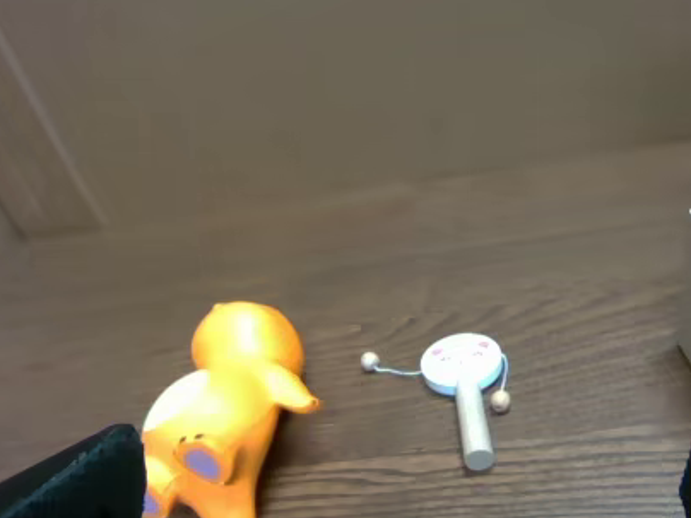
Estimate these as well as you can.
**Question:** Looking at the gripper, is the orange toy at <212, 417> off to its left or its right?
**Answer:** left

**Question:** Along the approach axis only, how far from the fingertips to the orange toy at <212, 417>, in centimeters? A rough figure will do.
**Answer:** about 12cm

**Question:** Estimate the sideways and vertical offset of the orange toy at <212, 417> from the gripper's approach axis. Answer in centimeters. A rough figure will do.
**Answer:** 9cm left, then 10cm down

